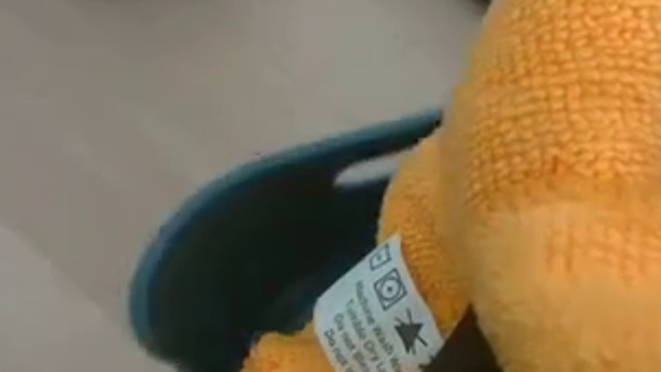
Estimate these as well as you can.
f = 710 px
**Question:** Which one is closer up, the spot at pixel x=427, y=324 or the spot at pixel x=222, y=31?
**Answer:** the spot at pixel x=427, y=324

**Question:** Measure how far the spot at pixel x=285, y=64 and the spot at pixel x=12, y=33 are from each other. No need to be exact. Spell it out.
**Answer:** eighty-five millimetres

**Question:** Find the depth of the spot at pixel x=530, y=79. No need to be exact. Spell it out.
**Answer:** eighty-two millimetres

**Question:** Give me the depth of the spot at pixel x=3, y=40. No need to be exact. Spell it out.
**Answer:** two hundred forty-nine millimetres

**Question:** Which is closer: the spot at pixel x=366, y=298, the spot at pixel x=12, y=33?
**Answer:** the spot at pixel x=366, y=298

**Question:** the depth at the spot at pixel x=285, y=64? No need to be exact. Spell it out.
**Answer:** two hundred forty-six millimetres

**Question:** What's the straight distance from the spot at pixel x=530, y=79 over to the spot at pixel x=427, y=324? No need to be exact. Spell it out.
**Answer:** forty millimetres

